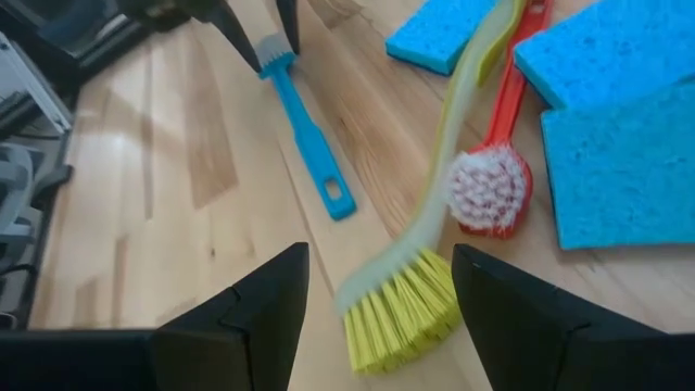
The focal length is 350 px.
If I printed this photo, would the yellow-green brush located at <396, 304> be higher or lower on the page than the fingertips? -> Lower.
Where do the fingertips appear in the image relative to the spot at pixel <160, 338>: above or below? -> Above.
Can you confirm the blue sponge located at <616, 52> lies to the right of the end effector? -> Yes.
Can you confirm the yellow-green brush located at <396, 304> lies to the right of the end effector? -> Yes.
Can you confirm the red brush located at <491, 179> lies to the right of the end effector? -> Yes.
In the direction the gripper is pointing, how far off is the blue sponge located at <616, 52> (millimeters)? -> 84 millimeters.
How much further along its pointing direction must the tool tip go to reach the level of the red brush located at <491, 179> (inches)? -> 2.2 inches.
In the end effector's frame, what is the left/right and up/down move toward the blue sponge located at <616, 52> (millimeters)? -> 118 millimeters right, 62 millimeters up.
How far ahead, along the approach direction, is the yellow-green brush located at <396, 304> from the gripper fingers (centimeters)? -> 3.6 centimeters.
